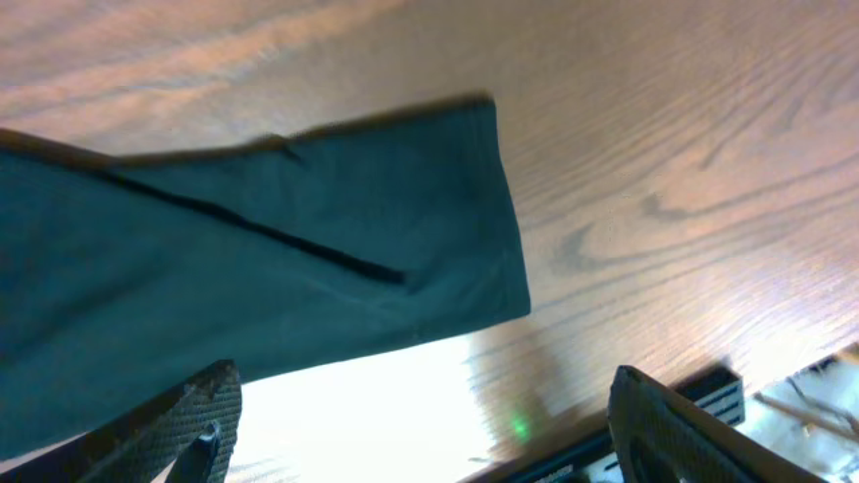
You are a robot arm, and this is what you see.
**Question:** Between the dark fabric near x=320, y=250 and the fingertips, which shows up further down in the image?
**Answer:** The fingertips are further down in the image.

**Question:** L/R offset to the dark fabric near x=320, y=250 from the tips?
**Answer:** Maybe 2.7 in to the left.

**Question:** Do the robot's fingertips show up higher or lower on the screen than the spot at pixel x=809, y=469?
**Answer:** In the picture, the robot's fingertips appear higher than the spot at pixel x=809, y=469.

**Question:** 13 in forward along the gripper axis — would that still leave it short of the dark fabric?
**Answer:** no

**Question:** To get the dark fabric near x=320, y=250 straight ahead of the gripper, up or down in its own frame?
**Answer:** You'd move down.

